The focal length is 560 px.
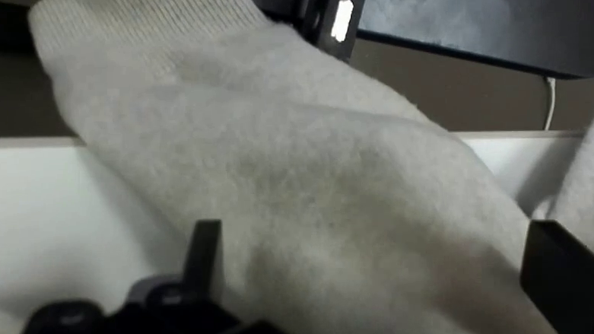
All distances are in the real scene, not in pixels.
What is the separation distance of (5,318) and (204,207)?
67 mm

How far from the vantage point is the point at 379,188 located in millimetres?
175

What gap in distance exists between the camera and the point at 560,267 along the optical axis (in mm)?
142

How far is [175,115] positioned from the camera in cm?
17.9

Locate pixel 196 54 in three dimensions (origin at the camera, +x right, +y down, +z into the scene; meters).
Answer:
(-0.036, -0.040, 0.197)

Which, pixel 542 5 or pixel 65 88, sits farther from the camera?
pixel 542 5

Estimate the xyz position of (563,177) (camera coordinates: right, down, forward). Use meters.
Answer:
(0.122, 0.005, 0.264)

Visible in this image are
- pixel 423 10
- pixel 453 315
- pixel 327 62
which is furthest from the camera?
pixel 423 10

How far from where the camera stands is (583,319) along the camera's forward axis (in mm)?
133

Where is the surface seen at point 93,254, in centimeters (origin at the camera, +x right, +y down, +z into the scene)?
(-6.8, 2.9, 18.2)

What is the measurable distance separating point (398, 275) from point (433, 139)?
0.148 ft

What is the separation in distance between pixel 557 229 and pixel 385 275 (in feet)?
0.166

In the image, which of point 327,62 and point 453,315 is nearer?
point 453,315

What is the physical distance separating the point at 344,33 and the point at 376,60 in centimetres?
104.0

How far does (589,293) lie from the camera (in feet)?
0.429

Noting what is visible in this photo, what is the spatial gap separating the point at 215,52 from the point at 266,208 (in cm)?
6.0

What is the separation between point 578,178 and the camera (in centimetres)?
23.7

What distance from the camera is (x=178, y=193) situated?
6.92 inches

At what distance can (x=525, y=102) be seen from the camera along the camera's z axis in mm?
1416

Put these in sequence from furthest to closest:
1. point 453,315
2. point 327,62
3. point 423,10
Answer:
point 423,10 > point 327,62 > point 453,315

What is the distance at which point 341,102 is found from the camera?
191 mm

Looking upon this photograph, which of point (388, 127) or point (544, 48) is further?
point (544, 48)
